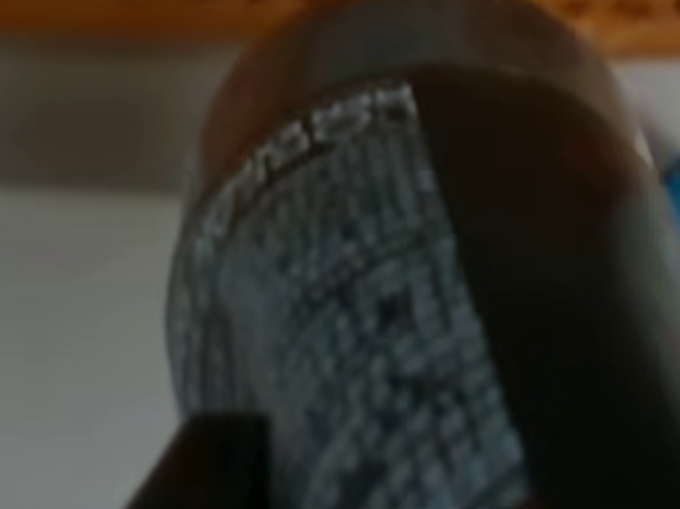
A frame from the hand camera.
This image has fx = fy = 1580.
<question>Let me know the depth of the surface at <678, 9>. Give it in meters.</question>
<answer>0.287 meters</answer>
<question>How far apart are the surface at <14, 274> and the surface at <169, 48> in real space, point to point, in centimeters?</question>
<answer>6.9 centimeters</answer>
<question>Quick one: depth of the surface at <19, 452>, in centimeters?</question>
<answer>39.2 centimeters</answer>
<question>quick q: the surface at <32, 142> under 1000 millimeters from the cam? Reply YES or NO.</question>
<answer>YES</answer>
